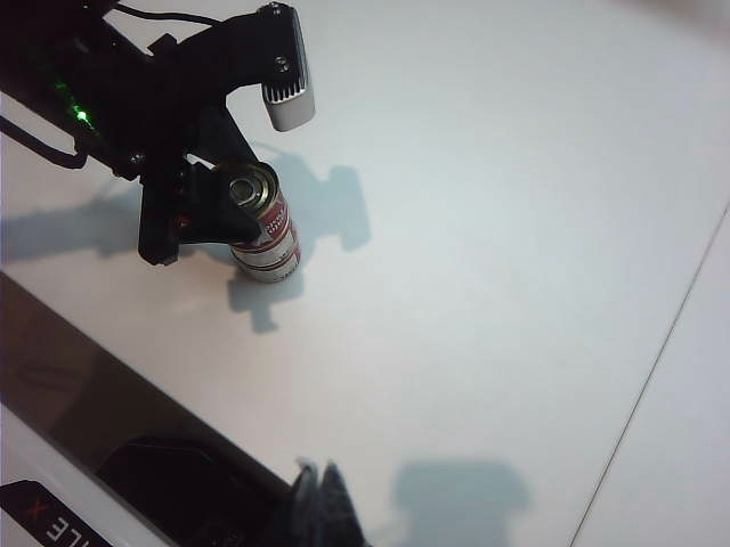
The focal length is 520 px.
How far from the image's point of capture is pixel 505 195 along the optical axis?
47.8cm

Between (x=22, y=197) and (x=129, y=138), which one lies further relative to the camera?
(x=22, y=197)

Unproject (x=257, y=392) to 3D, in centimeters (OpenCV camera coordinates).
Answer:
(-9.0, 9.5, 40.8)

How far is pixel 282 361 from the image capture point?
1.370 feet

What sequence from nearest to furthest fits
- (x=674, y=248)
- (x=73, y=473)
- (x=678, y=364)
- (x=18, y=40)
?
(x=18, y=40) → (x=73, y=473) → (x=678, y=364) → (x=674, y=248)

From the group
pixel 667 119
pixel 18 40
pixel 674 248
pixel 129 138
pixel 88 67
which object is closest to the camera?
pixel 18 40

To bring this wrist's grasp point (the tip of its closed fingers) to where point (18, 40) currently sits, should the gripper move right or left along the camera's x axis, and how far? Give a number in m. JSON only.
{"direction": "left", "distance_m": 0.143}

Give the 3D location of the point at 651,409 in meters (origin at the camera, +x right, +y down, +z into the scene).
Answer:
(0.220, 0.108, 0.410)

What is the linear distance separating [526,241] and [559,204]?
0.050m

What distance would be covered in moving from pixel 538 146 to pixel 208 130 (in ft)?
1.021

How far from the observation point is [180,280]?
1.449ft

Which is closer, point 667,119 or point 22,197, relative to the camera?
point 22,197

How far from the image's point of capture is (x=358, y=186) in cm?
47.9

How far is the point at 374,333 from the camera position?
0.428 metres

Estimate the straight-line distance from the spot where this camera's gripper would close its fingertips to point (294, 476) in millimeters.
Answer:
316

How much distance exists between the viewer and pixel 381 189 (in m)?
0.478

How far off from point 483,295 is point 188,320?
247 millimetres

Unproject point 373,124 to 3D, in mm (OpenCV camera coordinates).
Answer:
(2, -143, 505)

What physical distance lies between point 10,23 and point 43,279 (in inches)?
11.00

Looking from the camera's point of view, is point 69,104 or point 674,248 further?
point 674,248

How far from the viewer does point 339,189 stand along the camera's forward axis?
477 millimetres

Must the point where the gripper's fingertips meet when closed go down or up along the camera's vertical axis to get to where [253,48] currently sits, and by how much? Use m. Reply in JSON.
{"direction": "up", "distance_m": 0.153}

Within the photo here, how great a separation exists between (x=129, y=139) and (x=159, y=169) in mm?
21

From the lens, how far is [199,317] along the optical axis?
430 mm

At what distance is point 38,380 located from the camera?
412 millimetres

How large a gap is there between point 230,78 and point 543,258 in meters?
0.304

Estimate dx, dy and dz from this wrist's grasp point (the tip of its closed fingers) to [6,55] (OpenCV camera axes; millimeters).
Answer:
(-150, -132, 130)
